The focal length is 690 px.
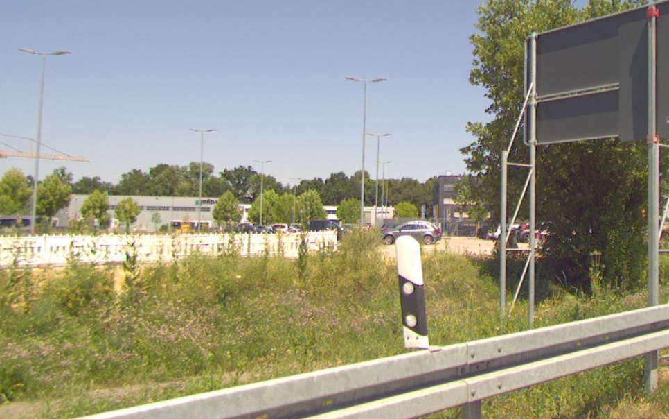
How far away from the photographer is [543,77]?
26.3 ft

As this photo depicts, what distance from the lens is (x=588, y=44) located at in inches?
294

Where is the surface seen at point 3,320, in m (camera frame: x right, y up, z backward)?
(-4.88, -1.59, -10.85)

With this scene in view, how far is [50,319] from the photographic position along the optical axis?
1132 centimetres

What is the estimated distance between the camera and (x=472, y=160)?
17898 millimetres

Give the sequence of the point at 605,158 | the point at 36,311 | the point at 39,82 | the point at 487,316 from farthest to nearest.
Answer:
1. the point at 39,82
2. the point at 605,158
3. the point at 487,316
4. the point at 36,311

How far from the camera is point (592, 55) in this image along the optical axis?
24.4ft

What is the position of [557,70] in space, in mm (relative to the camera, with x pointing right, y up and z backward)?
(2630, 1573, -7846)

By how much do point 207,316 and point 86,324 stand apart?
1.91 meters

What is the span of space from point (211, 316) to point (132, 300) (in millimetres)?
1325

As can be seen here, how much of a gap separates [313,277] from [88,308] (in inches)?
179

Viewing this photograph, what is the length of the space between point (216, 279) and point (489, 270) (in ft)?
24.0

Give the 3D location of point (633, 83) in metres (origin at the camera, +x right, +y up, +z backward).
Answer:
(2.34, 0.94, -5.14)

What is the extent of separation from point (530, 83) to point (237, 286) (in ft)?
24.3

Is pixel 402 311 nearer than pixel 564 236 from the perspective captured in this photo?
Yes

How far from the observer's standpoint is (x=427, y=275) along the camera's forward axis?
16167mm

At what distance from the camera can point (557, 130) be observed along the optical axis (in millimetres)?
7830

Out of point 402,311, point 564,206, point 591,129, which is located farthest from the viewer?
point 564,206

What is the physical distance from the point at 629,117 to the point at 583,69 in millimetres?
2564

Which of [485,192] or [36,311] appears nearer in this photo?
[36,311]

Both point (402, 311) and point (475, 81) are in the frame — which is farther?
point (475, 81)

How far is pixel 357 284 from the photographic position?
15.0 metres

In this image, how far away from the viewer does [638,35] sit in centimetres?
512
